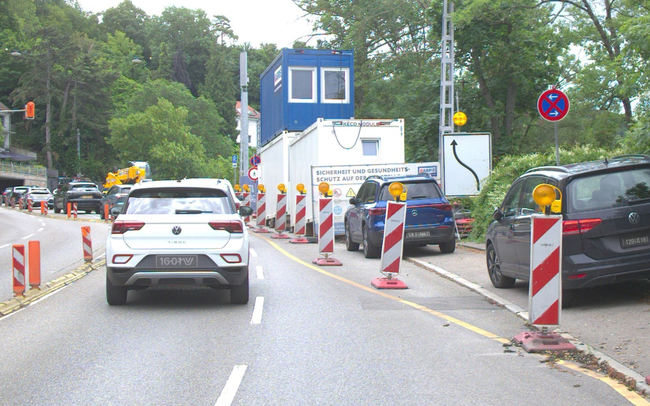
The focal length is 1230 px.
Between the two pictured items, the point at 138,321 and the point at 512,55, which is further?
the point at 512,55

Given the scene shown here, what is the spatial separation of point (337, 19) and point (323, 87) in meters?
4.95

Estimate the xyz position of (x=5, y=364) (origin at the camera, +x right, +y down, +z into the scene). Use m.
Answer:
(-2.70, 1.36, 10.42)

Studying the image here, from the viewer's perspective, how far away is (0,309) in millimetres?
14162

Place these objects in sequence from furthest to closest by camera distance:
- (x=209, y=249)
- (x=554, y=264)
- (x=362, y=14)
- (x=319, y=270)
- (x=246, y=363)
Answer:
1. (x=362, y=14)
2. (x=319, y=270)
3. (x=209, y=249)
4. (x=554, y=264)
5. (x=246, y=363)

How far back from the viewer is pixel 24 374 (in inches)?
391

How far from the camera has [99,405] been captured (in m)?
8.67

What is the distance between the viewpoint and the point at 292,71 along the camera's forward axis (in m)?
41.7

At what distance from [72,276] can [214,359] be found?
927 cm

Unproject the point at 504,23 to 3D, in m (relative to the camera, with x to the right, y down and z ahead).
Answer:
(5.37, -5.36, 36.92)

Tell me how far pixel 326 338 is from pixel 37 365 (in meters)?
3.06

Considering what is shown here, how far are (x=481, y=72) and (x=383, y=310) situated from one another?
28.5m

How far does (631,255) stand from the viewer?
13.8m

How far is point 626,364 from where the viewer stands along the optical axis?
10.3 metres

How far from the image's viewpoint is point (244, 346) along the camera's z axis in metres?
11.5

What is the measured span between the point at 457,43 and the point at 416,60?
569 cm

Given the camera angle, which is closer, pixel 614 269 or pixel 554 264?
pixel 554 264

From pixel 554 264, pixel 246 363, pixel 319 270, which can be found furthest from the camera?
pixel 319 270

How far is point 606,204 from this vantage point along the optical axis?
11.5 meters

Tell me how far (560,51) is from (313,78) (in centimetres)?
1134

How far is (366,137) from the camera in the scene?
34197 millimetres

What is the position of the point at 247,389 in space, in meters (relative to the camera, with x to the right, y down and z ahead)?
(-0.58, 1.40, 9.27)

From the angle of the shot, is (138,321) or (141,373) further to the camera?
(138,321)
